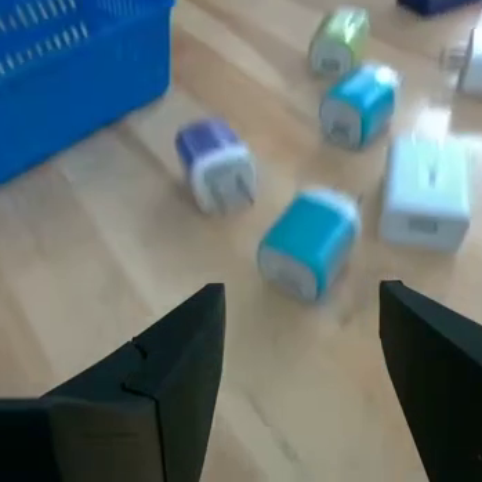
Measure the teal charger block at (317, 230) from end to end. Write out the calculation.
Actual size ~ 4.5 cm
Edges: (280, 287), (342, 194)
Size in the image = sqrt((342 - 280)**2 + (287 - 194)**2) = 112 px
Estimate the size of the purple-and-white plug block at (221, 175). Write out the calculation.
Actual size ~ 4.6 cm
Edges: (202, 120), (234, 210)
Size in the image = sqrt((234 - 202)**2 + (210 - 120)**2) = 96 px
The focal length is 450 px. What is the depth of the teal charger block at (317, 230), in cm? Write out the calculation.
Distance from the camera = focal length * actual size / size in the image = 450 * 4.5 / 112 = 18.1 cm
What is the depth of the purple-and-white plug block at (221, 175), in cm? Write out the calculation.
Distance from the camera = focal length * actual size / size in the image = 450 * 4.6 / 96 = 21.6 cm
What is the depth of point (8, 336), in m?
0.184
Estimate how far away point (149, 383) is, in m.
0.062
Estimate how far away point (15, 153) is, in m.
0.234
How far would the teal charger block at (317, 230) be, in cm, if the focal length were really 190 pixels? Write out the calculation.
Distance from the camera = focal length * actual size / size in the image = 190 * 4.5 / 112 = 7.6 cm
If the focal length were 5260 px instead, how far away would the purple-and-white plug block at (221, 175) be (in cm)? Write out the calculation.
Distance from the camera = focal length * actual size / size in the image = 5260 * 4.6 / 96 = 252.0 cm
